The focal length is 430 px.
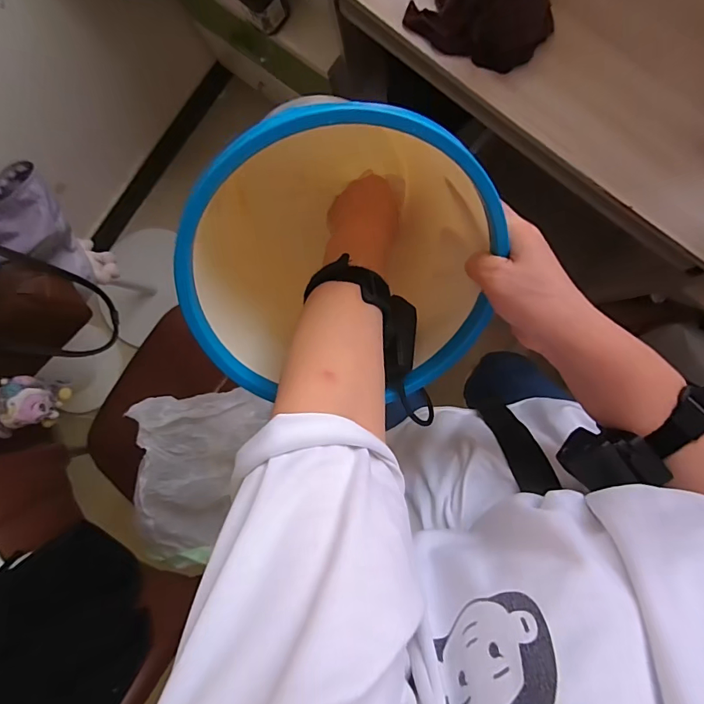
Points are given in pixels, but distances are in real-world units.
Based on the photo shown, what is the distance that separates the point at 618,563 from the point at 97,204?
1579 millimetres

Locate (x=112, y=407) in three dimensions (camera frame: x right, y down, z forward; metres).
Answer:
(-0.517, 0.120, 0.942)

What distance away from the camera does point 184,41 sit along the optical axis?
1.32 meters

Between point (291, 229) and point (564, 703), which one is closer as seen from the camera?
point (564, 703)

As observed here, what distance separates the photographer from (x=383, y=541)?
0.598ft

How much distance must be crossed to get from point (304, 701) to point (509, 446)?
29.5 cm

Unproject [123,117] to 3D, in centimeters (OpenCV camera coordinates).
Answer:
(-70.4, -72.3, 133.2)

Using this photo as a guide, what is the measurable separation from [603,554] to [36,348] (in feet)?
3.12

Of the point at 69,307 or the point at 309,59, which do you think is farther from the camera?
the point at 309,59

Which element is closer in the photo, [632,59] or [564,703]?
[564,703]

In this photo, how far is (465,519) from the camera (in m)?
0.33

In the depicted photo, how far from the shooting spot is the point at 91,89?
1228 mm

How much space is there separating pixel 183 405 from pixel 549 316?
0.70 meters

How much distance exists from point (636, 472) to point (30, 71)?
1502mm

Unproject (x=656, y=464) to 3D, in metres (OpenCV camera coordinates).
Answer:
(0.190, 0.070, 0.269)

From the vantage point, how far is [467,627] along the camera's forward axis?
0.630 feet

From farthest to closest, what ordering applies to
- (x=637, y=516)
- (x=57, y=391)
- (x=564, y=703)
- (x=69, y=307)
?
(x=57, y=391), (x=69, y=307), (x=637, y=516), (x=564, y=703)

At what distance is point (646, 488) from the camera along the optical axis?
236 mm

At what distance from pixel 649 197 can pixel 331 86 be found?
2.285ft

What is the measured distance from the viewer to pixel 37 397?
2.745 feet

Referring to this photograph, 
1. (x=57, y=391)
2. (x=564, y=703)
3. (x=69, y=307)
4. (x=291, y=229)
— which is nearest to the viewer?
(x=564, y=703)

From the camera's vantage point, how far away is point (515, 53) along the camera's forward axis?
1.865 feet

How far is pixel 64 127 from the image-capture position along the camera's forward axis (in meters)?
1.21
